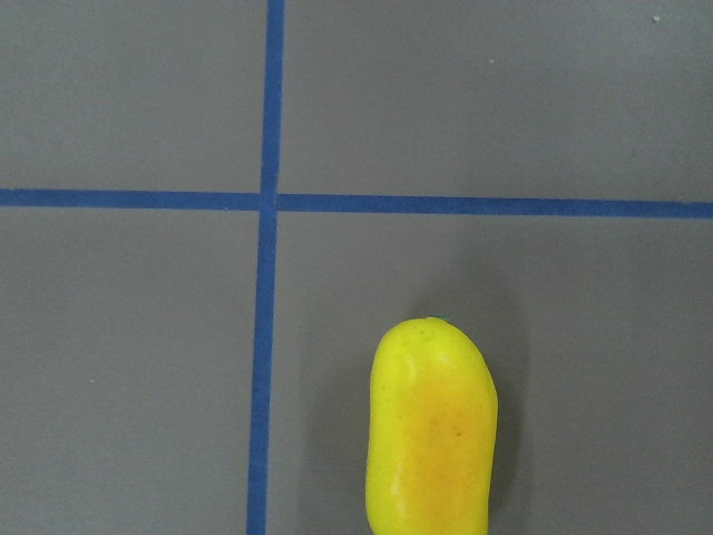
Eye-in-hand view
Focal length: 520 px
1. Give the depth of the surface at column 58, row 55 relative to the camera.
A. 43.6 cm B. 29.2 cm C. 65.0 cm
B
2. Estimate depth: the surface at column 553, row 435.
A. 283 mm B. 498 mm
A
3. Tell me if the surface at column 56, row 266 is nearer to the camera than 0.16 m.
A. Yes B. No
B
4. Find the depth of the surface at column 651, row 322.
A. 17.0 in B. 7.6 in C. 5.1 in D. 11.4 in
D
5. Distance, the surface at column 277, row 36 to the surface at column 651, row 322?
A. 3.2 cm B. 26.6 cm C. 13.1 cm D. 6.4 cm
B
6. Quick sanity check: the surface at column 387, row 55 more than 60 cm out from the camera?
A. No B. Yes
A
